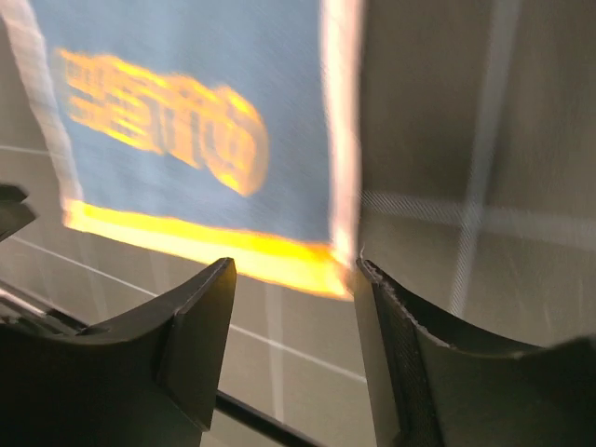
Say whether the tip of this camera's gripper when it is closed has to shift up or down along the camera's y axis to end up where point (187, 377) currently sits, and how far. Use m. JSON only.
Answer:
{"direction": "down", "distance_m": 0.020}

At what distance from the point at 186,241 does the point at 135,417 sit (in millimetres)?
197

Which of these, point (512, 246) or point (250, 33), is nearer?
point (512, 246)

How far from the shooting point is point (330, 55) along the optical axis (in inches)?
6.34

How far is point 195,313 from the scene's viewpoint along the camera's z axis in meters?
0.093

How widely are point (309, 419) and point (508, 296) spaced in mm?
164

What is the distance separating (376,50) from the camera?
15.3 centimetres

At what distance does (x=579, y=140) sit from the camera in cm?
12.7

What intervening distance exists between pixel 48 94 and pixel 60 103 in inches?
0.61

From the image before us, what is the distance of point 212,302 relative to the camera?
0.359ft

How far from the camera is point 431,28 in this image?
0.140 metres

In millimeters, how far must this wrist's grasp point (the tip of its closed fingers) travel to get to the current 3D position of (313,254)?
55

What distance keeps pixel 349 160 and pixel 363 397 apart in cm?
14.2

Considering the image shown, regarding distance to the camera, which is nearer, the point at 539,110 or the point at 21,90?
the point at 539,110

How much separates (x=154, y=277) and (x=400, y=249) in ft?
0.693

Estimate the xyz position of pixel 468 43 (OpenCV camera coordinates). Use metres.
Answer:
(0.063, -0.067, 0.135)

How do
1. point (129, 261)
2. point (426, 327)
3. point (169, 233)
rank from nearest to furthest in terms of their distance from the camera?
1. point (426, 327)
2. point (169, 233)
3. point (129, 261)

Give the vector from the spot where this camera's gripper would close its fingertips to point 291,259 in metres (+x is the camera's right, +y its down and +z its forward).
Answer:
(-0.002, 0.003, 0.063)

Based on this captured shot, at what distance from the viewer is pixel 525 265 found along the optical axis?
0.488 ft

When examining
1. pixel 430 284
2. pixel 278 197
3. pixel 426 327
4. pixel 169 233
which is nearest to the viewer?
pixel 426 327

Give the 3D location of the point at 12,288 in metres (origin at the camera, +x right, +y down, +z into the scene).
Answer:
(-0.394, 0.089, 0.495)

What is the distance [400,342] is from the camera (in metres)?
0.084

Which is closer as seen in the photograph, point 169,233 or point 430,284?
point 430,284

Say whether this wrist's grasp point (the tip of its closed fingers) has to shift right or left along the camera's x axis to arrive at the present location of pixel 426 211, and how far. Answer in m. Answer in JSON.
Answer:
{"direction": "right", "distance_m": 0.060}

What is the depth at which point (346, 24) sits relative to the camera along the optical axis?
0.153 m

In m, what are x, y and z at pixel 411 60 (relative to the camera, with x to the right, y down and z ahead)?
(0.045, -0.066, 0.147)

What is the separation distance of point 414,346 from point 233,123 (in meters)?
0.159
